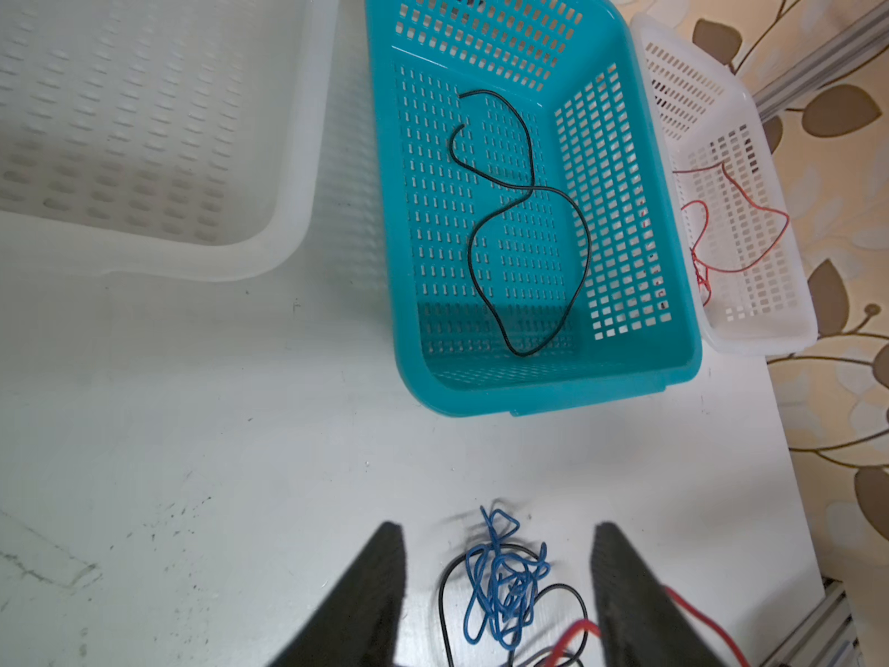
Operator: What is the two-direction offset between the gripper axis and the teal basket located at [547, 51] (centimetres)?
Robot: In the gripper frame, pointing the fingers straight at the teal basket located at [547, 51] calls for a shift of 4.9 centimeters to the right and 15.6 centimeters up.
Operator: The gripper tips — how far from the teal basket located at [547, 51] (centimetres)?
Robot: I estimate 43.1 centimeters.
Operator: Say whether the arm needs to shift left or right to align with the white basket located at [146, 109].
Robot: Left!
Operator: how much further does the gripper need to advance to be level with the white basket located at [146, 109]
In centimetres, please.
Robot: The white basket located at [146, 109] is 20.3 centimeters ahead.
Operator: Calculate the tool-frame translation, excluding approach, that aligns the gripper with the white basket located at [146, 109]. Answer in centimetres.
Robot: The alignment correction needed for the white basket located at [146, 109] in the gripper's own frame is 22.0 centimeters to the left and 10.0 centimeters up.
